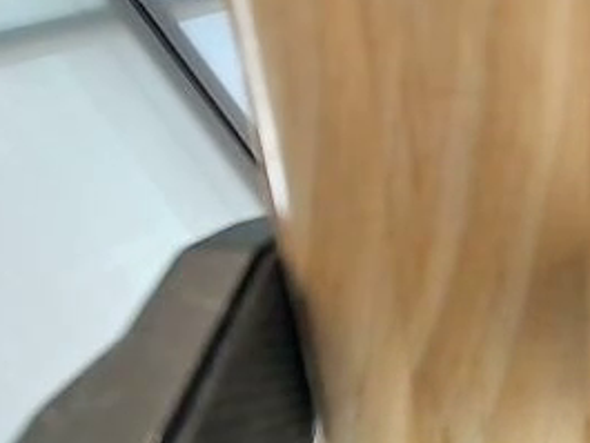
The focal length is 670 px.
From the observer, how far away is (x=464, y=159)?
2.63 inches

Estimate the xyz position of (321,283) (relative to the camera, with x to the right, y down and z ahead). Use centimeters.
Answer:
(0.3, 0.7, 7.6)

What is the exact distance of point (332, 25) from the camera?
0.066 meters

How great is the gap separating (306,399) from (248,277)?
0.066 feet

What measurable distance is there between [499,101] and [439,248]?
1.7 centimetres

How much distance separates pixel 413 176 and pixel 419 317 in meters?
0.017

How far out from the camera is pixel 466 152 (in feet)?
0.218

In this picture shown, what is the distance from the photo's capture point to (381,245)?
72 mm

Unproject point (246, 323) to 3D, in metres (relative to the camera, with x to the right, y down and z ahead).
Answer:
(-0.005, 0.010, 0.072)

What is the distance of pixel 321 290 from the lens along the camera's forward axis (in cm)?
7.6

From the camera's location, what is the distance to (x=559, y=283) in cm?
7.0

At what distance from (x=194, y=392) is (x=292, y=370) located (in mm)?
18

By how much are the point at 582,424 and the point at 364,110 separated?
0.046 meters

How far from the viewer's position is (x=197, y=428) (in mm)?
65

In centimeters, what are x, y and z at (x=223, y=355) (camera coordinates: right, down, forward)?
(-0.6, 1.3, 6.9)

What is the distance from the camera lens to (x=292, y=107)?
0.070 m

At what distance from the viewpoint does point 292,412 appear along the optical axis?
0.082 m

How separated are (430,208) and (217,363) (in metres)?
0.026
